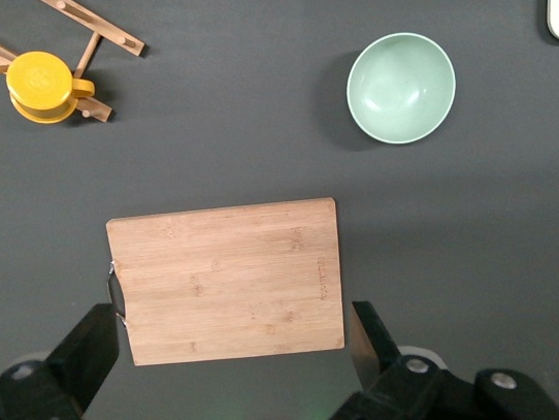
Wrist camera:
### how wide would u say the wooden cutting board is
0.323 meters

